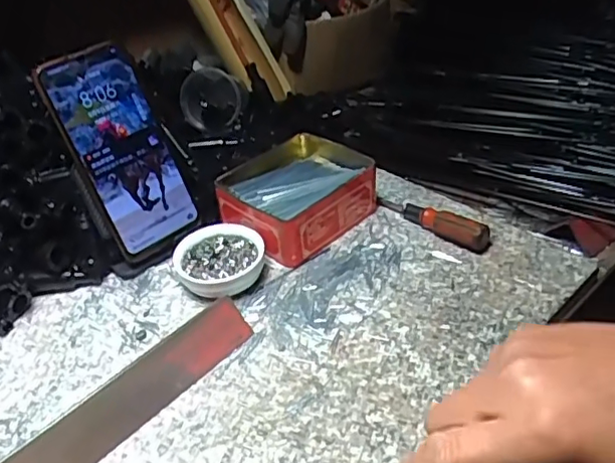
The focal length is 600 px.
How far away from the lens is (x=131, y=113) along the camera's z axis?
485mm

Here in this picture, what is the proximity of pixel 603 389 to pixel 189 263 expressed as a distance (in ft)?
1.123

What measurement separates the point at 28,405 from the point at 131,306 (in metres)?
0.105

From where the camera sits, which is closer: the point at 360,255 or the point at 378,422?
the point at 378,422

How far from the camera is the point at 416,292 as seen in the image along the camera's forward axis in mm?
466

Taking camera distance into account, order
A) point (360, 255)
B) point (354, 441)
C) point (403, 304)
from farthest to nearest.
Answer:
1. point (360, 255)
2. point (403, 304)
3. point (354, 441)

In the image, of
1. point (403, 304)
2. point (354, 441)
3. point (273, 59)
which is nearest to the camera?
point (354, 441)

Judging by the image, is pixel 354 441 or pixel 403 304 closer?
pixel 354 441

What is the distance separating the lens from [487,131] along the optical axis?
597 millimetres

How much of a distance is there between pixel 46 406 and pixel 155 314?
0.332 ft

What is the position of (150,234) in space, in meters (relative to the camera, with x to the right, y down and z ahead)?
(-0.132, 0.002, 0.503)

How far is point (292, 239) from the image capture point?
0.490 metres

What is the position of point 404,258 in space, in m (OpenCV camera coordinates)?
(0.081, 0.022, 0.501)

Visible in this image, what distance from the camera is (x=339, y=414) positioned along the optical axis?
382mm

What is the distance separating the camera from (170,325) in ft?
1.504

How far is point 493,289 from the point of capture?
46.3cm

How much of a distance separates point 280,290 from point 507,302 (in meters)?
0.176

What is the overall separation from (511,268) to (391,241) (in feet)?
0.334

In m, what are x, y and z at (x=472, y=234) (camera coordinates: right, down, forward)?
(0.135, 0.002, 0.488)

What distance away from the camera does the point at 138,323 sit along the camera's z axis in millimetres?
462

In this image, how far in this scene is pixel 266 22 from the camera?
73.9 centimetres

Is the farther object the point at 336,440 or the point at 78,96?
the point at 78,96

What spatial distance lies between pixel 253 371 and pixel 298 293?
0.084m
